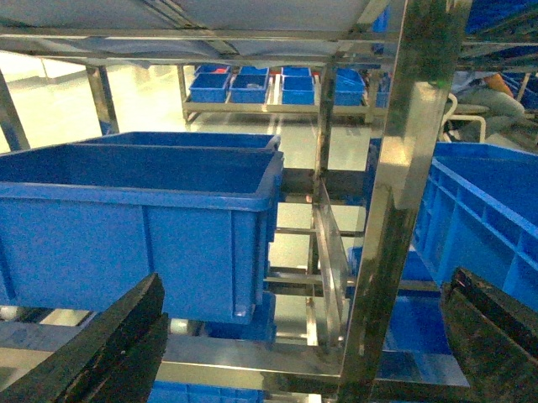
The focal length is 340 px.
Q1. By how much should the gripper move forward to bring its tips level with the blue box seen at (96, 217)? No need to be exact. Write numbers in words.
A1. twenty-six centimetres

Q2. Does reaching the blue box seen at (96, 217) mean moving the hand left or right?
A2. left

